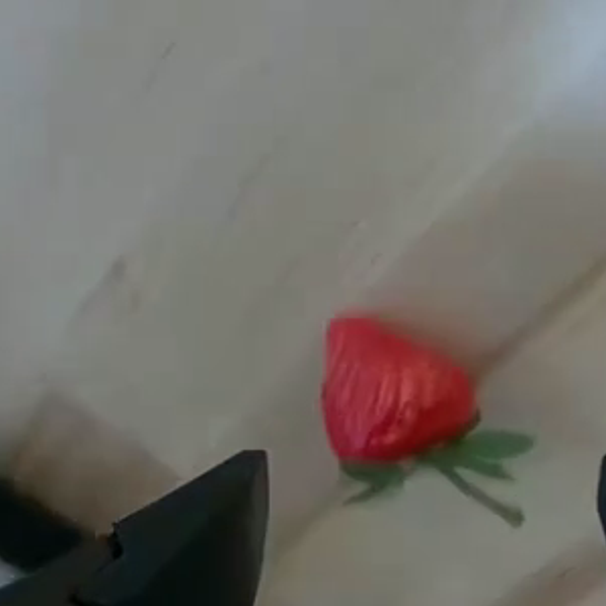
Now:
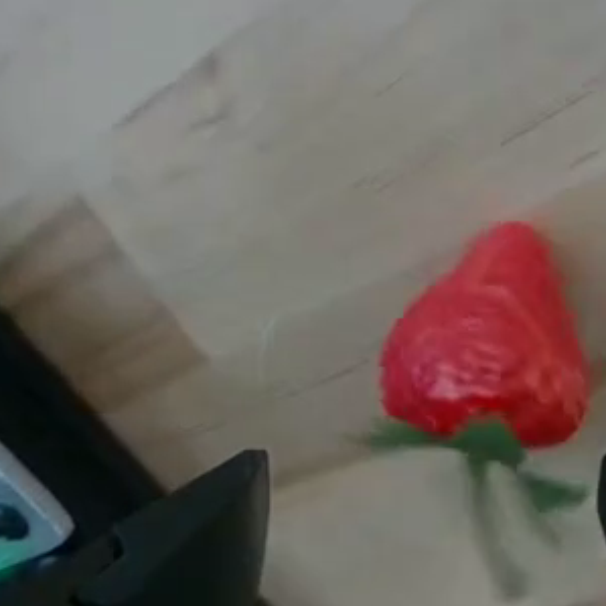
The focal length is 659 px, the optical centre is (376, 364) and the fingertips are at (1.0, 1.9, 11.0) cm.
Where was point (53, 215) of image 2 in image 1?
[36, 406]
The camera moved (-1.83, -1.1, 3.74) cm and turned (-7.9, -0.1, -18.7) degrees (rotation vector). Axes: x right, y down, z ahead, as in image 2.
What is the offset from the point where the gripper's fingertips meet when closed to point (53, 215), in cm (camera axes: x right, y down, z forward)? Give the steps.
In image 1: (36, 406)
Lens distortion: small
With the camera's turn undone = (36, 406) rotated by (7.9, 0.1, 18.7) degrees = (53, 204)
Disparity in y = 204 - 215 = -11 px
Pixels from centre = 204 - 364 = -160 px
Depth = (focal length * move down - pixels from centre * move ahead) / disparity = (659 * (-1.1) - (-160) * 3.74) / (-11) = (-724.9 - (-598.4)) / (-11) = -126.5 / (-11) = 11.5 cm
Right of the camera = (x - centre x) * depth / focal length = (53 - 376) * 11.5 / 659 = -5.6 cm
Down from the camera = (y - centre y) * depth / focal length = (215 - 364) * 11.5 / 659 = -2.6 cm
Offset = (right, down, depth) - fingertips = (-5.6, -2.6, 11.5) - (1.0, 1.9, 11.0) = (-6.6, -4.5, 0.5) cm
Would closing now pinch that exact spot? no
